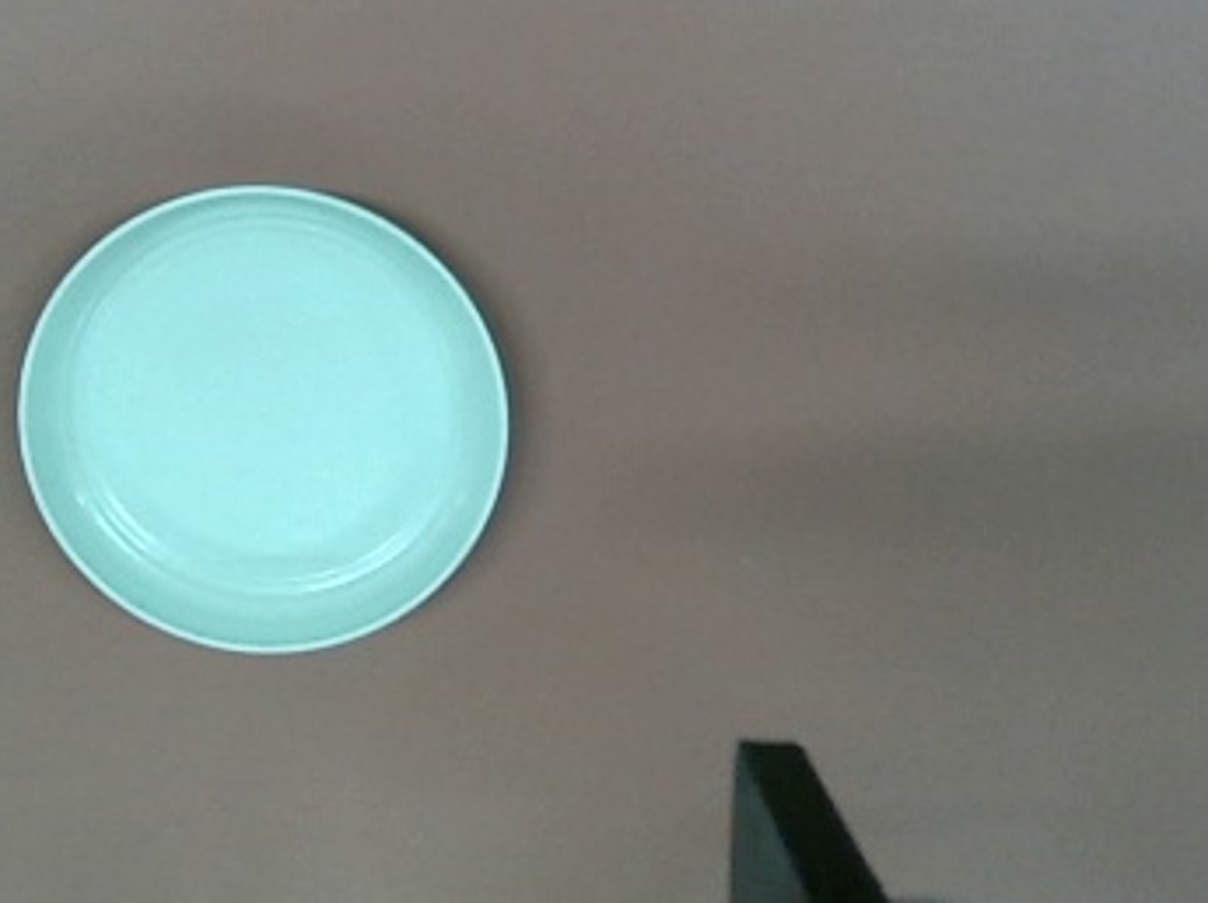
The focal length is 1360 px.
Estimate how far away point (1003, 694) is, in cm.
59.4
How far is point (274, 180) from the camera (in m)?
0.553
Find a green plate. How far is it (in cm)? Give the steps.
Pixel: (264, 414)
Edge pixels: (19, 420), (509, 420)
Size in pixels = 509 - 19 = 490 px
Real size ≈ 19.9 cm
Depth = focal length * real size / size in pixels = 1360 * 19.9 / 490 = 55.2 cm
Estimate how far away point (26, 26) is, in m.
0.541
